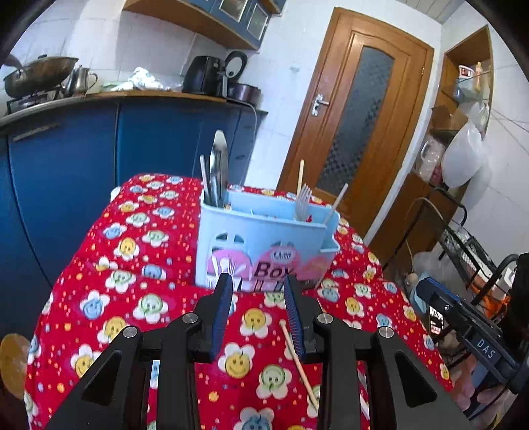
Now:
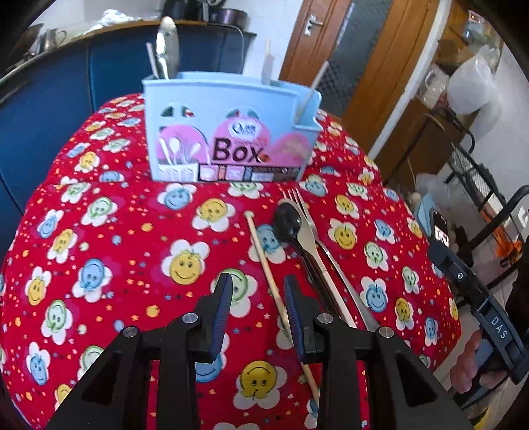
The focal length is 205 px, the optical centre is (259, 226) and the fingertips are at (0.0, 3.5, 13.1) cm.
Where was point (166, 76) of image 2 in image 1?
[215, 194]
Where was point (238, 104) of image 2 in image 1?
[280, 237]
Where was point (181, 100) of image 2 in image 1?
[235, 230]
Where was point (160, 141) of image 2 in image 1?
[212, 258]
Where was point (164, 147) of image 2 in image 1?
[215, 263]
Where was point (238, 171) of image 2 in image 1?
[272, 284]
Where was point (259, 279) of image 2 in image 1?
[293, 371]
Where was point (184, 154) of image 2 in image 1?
[231, 271]
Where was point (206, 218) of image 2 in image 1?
[250, 326]
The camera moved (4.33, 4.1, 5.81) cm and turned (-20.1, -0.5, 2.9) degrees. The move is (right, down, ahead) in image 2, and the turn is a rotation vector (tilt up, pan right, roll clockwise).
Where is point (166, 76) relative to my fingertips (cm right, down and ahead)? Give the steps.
Match in image 1: (215, 194)
Lens distortion: too large to triangulate
Depth by eye ≈ 15.4 cm
Right of the camera ≈ -9.8 cm
Down from the camera ≈ -15.7 cm
Offset = (right, down, depth) − fingertips = (-9.8, -15.7, 15.4) − (0.0, 3.5, 13.1) = (-9.8, -19.2, 2.3) cm
Between the fingers? no
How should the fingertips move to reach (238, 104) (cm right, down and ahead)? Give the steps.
Match in image 1: (280, 237)
Lens distortion: too large to triangulate
Depth by eye ≈ 15.8 cm
Right of the camera ≈ -1.9 cm
Down from the camera ≈ -10.9 cm
Offset = (right, down, depth) − fingertips = (-1.9, -10.9, 15.8) − (0.0, 3.5, 13.1) = (-1.9, -14.4, 2.7) cm
Between the fingers? no
